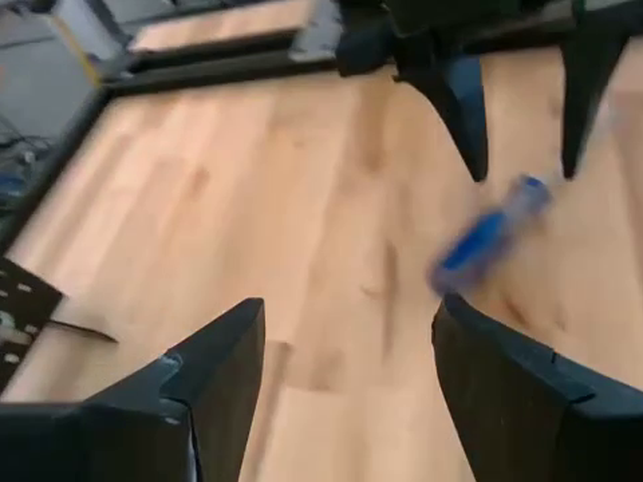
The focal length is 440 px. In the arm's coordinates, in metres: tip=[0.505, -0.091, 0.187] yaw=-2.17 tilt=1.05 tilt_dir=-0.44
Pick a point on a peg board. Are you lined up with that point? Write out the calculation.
Peg board: pixel (20, 300)
Where the gripper would land if lowered vertically: (416, 474)
Error right in the picture ≈ -0.285 m
Error up in the picture ≈ 0.127 m
Picture right, in the arm's axes = (cos(yaw), sin(yaw)) = (cos(-2.17), sin(-2.17)) = (-0.564, -0.826)
Picture up, in the arm's axes = (-sin(yaw), cos(yaw)) = (0.826, -0.564)
Move = error right × picture right + error up × picture up = -0.285 × (-0.564, -0.826) + 0.127 × (0.826, -0.564) = (0.266, 0.164) m
New position = tip + move = (0.505, -0.091) + (0.266, 0.164) = (0.771, 0.073) m
Length of the move = √(0.266² + 0.164²) = 0.312 m
Lined up (within 0.02 m)? 0.312 ≥ 0.02, so no
